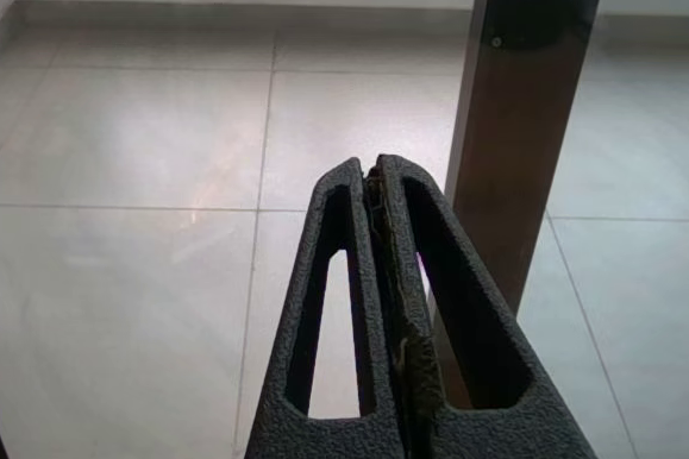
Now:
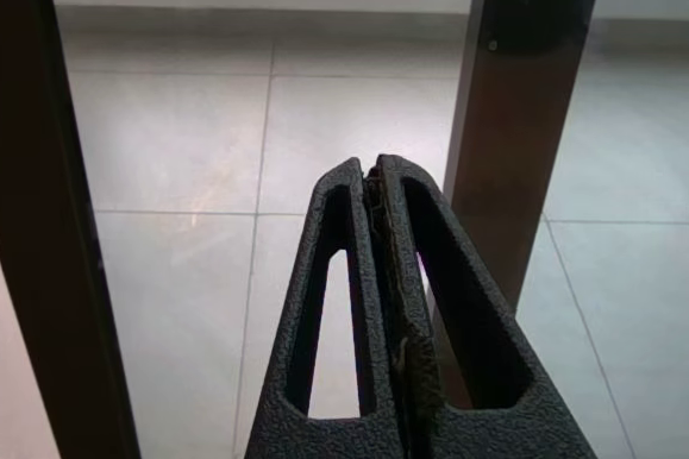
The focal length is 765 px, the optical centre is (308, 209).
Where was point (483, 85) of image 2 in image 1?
[486, 81]
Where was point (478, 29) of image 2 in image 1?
[482, 24]
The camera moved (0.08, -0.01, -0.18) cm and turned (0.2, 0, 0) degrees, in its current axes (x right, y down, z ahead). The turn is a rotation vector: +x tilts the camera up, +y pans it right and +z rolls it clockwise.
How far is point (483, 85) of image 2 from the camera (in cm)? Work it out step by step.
In image 1: (486, 81)
Lens distortion: small
With the camera's turn undone = (486, 81) rotated by (-0.2, 0, 0) degrees = (486, 84)
Disparity in x = 486 - 483 = 3 px, too small to triangulate
Estimated depth ≈ 52.5 cm
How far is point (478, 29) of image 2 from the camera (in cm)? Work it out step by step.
In image 1: (482, 24)
Lens distortion: small
With the camera's turn undone = (482, 24) rotated by (-0.2, 0, 0) degrees = (482, 27)
Disparity in x = 482 - 478 = 4 px, too small to triangulate
Estimated depth ≈ 49.9 cm
